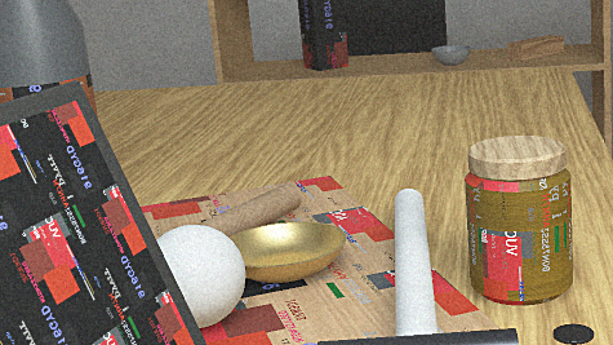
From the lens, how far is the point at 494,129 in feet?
3.525

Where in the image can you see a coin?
(573,334)

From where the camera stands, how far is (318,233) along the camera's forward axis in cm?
73.4

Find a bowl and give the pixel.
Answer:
(288, 250)

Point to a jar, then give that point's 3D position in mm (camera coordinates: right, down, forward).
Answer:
(519, 220), at (134, 30, 590)

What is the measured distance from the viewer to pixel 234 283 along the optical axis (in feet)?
1.992

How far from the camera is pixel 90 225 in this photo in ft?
1.396

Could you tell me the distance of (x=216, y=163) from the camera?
3.434ft

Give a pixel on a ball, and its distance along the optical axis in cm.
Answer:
(205, 270), 59.5 cm

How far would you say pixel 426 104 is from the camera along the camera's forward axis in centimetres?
124.4

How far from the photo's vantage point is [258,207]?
0.797m
